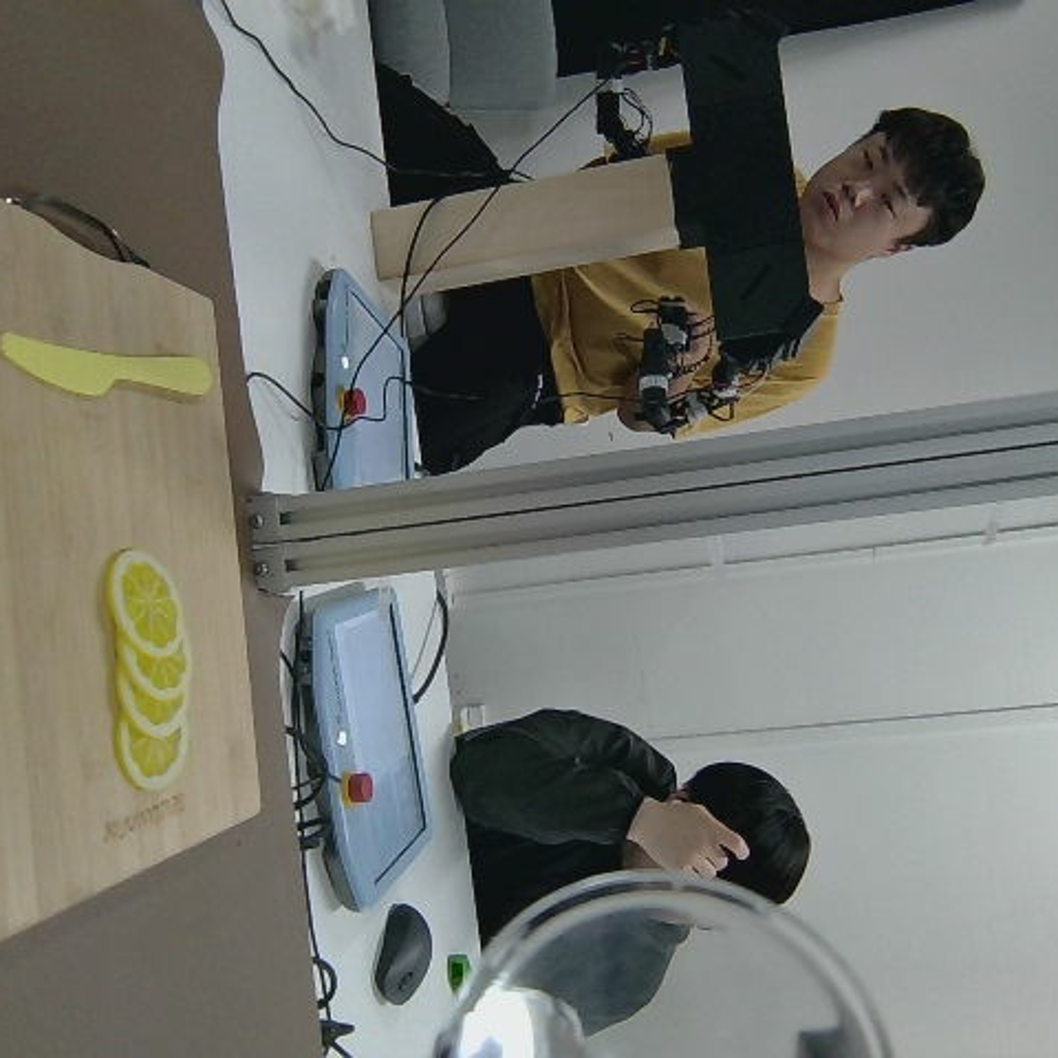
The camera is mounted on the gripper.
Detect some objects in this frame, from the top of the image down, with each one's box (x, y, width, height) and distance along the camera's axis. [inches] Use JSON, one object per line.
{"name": "lemon slice", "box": [106, 549, 77, 110], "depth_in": 20.9}
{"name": "lemon slice", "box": [115, 635, 77, 68], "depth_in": 21.0}
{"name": "lemon slice", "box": [115, 668, 72, 70], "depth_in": 20.5}
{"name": "lemon slice", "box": [115, 712, 75, 79], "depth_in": 20.6}
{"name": "black computer mouse", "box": [375, 904, 57, 101], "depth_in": 42.2}

